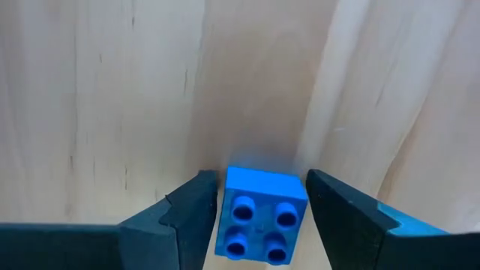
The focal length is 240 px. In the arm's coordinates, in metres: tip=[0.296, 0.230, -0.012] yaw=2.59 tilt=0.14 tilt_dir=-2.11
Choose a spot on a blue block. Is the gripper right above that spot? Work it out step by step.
Blue block: at (261, 214)
Spot straight below the gripper: (264, 179)
Error right in the image ≈ -0.003 m
Error up in the image ≈ -0.003 m
Image right, in the arm's axes = (cos(yaw), sin(yaw)) = (cos(2.59), sin(2.59)) = (-0.852, 0.524)
Image up, in the arm's axes = (-sin(yaw), cos(yaw)) = (-0.524, -0.852)
Move = error right × image right + error up × image up = -0.003 × (-0.852, 0.524) + (-0.003) × (-0.524, -0.852) = (0.004, 0.001) m
Target = tip + move = (0.296, 0.230) + (0.004, 0.001) = (0.300, 0.231) m
Distance to move = √(0.004² + 0.001²) = 0.004 m
Lined up (within 0.02 m)? 0.004 < 0.02, so yes
